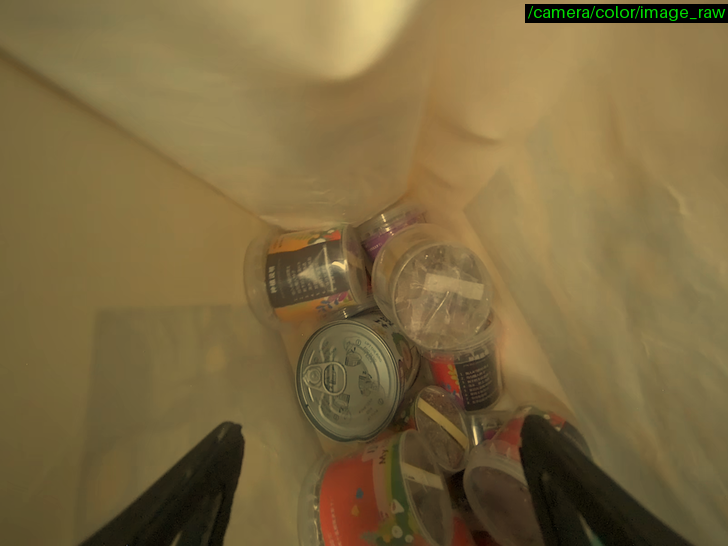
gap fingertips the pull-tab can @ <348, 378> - 12 cm
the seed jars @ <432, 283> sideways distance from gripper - right by 3 cm
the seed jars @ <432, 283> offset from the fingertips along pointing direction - 11 cm
